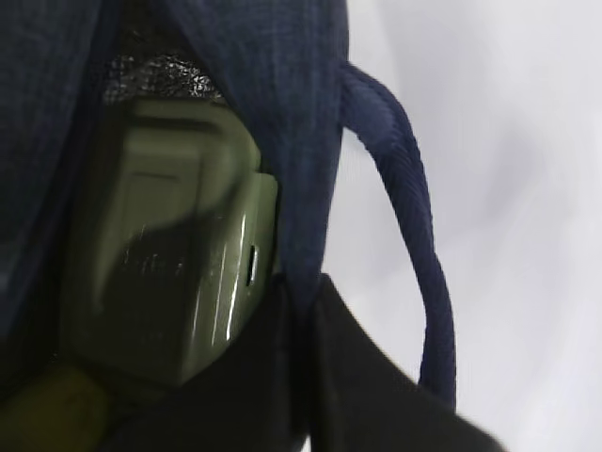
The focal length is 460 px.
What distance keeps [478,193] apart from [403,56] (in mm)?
104

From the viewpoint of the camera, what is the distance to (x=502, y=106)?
0.313 meters

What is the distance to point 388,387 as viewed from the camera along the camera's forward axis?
71 millimetres

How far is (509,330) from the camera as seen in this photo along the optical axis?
326 millimetres

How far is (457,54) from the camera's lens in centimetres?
30.6

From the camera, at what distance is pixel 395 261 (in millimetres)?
310

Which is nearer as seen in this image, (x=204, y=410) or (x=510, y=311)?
(x=204, y=410)

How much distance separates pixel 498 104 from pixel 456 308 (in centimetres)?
14.1

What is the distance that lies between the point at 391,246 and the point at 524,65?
0.151 m

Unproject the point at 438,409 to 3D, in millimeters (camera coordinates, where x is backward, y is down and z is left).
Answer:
(-65, 28, -19)

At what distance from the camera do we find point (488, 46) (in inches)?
12.13

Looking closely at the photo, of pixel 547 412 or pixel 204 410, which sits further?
pixel 547 412

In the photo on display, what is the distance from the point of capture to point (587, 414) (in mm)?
340

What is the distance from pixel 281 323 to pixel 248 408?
0.089 ft

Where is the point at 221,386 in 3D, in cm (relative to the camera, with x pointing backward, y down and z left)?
(-7.1, 2.7, 1.2)

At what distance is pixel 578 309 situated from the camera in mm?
333
